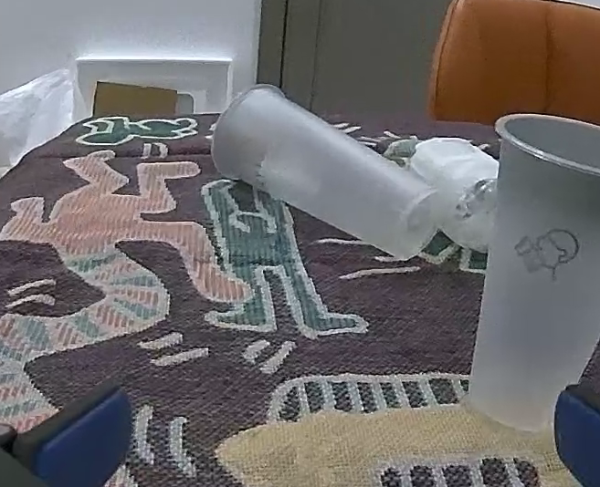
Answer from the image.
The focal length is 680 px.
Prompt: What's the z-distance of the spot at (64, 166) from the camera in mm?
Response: 580 millimetres.

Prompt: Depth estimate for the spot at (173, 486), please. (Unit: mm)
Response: 272 millimetres.

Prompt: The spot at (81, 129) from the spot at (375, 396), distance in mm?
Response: 469 millimetres.

